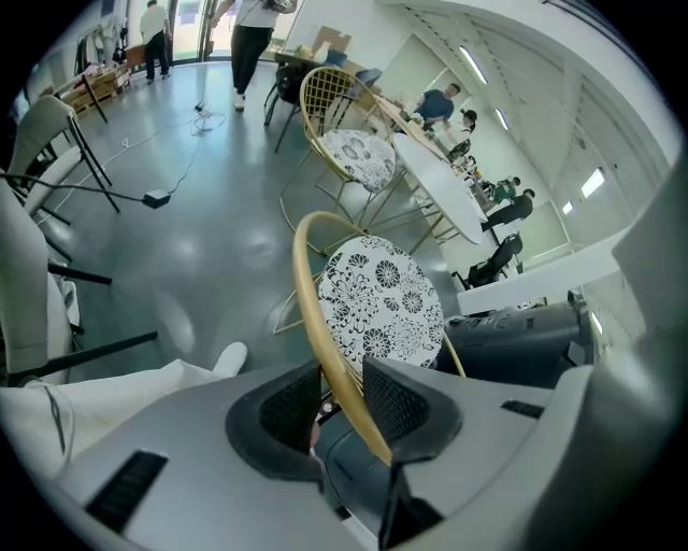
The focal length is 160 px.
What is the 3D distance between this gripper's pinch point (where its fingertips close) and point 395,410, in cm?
4.7

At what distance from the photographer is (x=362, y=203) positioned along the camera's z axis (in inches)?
45.00

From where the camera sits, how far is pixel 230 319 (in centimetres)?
62.1

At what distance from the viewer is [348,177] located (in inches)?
22.58

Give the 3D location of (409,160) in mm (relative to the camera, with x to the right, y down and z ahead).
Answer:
(187, -334, 394)

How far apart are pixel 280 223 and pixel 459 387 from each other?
959 mm

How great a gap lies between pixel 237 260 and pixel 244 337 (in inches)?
14.24

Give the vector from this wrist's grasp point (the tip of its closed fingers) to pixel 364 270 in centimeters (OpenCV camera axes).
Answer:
(4.4, -6.8, 29.5)

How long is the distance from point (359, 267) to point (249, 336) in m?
0.581

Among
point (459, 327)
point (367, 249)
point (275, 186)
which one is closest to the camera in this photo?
point (367, 249)

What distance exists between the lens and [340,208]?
1.049m

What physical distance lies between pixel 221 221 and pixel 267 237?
0.276 meters

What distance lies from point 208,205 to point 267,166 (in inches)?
19.19

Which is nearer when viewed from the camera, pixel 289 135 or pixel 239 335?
pixel 239 335

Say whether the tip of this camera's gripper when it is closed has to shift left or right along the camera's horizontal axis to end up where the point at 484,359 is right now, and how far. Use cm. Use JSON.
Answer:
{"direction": "right", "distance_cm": 43.7}

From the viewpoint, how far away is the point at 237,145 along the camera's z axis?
3.021 ft

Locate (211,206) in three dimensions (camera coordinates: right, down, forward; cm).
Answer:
(-75.6, -40.0, 72.8)

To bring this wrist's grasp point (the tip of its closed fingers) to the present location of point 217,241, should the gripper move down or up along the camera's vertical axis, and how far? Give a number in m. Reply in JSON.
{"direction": "up", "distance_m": 0.230}

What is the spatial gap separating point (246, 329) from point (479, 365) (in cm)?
89.9

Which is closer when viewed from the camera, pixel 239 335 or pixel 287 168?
pixel 239 335

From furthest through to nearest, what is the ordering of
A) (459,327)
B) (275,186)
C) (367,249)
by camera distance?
(275,186)
(459,327)
(367,249)

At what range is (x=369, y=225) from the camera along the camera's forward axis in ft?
3.655

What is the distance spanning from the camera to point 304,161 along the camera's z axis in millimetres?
1069

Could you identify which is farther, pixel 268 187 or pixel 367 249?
pixel 268 187

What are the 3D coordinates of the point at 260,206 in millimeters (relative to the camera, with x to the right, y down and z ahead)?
(-485, -407, 838)

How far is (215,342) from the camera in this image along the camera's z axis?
1.863 feet

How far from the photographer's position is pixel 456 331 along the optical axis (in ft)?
1.880
